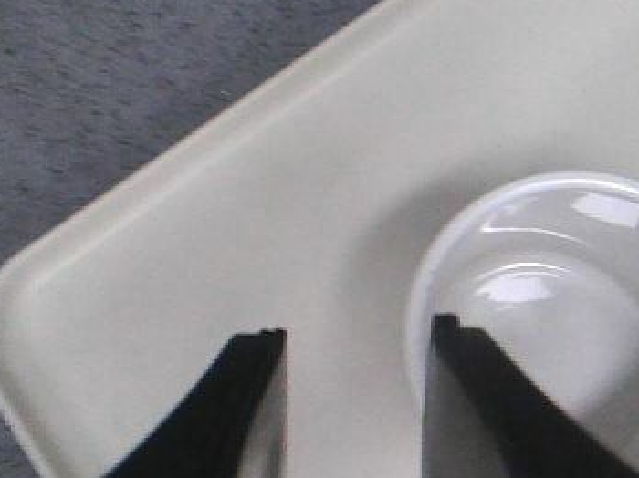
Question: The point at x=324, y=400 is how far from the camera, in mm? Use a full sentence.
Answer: Looking through the camera, the point at x=324, y=400 is about 318mm away.

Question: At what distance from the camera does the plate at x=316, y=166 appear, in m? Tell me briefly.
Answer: The camera is separated from the plate at x=316, y=166 by 0.334m.

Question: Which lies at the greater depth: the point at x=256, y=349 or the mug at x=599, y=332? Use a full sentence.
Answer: For the point at x=256, y=349 versus the mug at x=599, y=332, the deeper object is the mug at x=599, y=332.

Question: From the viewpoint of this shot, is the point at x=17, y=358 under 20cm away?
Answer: No.

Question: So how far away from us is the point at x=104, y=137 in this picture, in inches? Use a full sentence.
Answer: From where the picture was taken, the point at x=104, y=137 is about 13.6in away.

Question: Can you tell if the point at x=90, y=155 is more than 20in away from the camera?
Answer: No.

